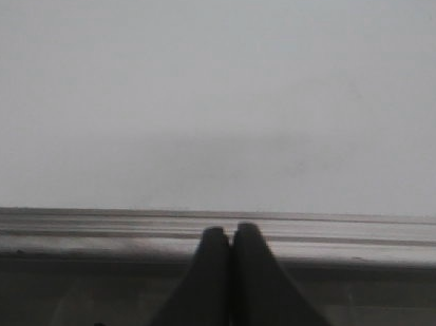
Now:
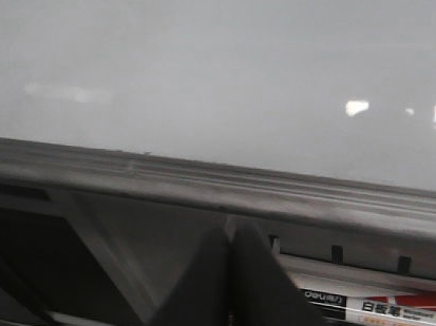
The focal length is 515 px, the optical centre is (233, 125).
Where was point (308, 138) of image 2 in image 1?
[110, 173]
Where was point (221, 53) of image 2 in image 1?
[26, 98]
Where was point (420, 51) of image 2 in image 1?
[202, 88]
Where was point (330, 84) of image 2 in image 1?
[129, 121]
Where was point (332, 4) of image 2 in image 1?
[127, 52]
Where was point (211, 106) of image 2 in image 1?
[14, 149]
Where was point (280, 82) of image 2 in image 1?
[82, 122]
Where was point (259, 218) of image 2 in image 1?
[59, 260]
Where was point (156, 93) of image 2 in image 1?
out of view
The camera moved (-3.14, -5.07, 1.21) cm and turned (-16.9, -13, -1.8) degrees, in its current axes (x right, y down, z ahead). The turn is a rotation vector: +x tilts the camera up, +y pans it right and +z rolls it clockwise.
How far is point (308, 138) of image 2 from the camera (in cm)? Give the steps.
Match in image 1: (110, 173)
Lens distortion: small
With the camera's turn undone = (110, 173) rotated by (16.9, 13, 1.8) degrees = (230, 18)
Disparity in y = 18 - 138 = -120 px
Pixels from centre = 18 - 125 = -107 px
Depth = (focal length * move down - pixels from centre * move ahead) / disparity = (515 * (-5.07) - (-107) * 1.21) / (-120) = (-2611.05 - (-129.47)) / (-120) = -2481.58 / (-120) = 20.7 cm
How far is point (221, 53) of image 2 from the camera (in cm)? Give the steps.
Match in image 1: (26, 98)
Lens distortion: small
With the camera's turn undone = (26, 98) rotated by (16.9, 13, 1.8) degrees = (148, -60)
Disparity in y = -60 - 53 = -113 px
Pixels from centre = -60 - 125 = -185 px
Depth = (focal length * move down - pixels from centre * move ahead) / disparity = (515 * (-5.07) - (-185) * 1.21) / (-113) = (-2611.05 - (-223.85)) / (-113) = -2387.2 / (-113) = 21.1 cm
